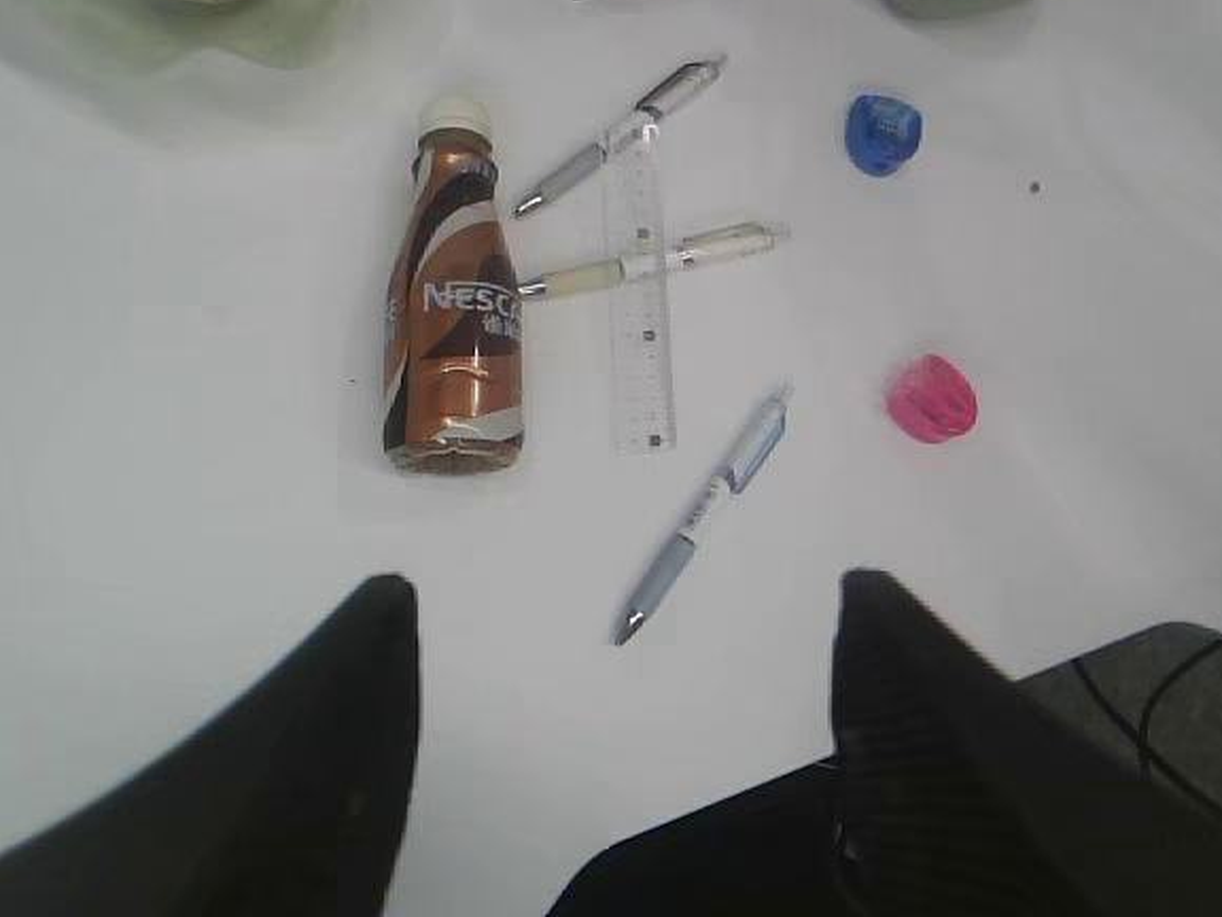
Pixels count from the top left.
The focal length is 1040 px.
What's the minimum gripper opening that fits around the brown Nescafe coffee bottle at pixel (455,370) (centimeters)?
5.1 cm.
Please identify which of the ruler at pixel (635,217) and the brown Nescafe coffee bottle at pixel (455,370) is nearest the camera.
The brown Nescafe coffee bottle.
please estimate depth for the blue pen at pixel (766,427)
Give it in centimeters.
49.0 cm.
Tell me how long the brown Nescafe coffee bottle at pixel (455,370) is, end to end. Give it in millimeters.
164 mm.
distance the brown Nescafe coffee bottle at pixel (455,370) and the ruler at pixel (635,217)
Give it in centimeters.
14.1 cm.
